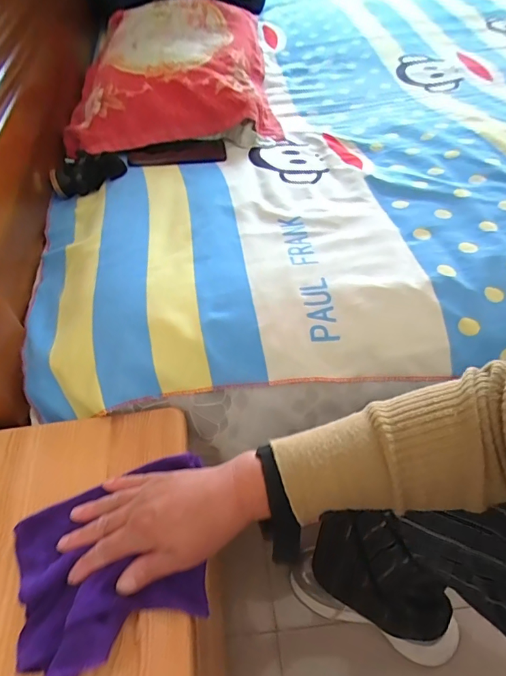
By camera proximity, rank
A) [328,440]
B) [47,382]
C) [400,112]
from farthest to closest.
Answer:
[400,112] > [47,382] > [328,440]

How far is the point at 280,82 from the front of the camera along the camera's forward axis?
991mm

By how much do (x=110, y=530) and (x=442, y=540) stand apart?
0.956 feet

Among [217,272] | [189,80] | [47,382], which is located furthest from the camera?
[189,80]

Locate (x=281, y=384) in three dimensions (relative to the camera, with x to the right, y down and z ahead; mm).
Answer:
(30, 54, 464)

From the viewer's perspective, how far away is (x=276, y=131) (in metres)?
0.843

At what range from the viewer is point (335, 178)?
2.337 feet

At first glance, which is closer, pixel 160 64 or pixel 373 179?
pixel 373 179

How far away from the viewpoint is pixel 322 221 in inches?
24.30

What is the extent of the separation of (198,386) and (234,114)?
528 millimetres

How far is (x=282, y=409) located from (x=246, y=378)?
0.201 feet

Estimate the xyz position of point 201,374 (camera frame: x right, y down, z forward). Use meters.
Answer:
(-0.055, 0.042, 0.453)

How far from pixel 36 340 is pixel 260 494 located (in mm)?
338

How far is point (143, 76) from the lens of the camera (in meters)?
0.794

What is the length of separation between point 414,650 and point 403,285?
1.826ft

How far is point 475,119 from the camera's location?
32.46 inches

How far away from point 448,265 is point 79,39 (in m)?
1.141

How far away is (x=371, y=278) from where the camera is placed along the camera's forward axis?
0.530 m

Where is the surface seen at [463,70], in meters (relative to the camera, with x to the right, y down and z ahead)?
(0.428, -0.529, 1.000)

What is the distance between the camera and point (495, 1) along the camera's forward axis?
119.7 centimetres

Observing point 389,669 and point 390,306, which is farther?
point 389,669

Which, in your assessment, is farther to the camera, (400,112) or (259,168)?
(400,112)

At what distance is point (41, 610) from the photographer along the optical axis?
11.96 inches
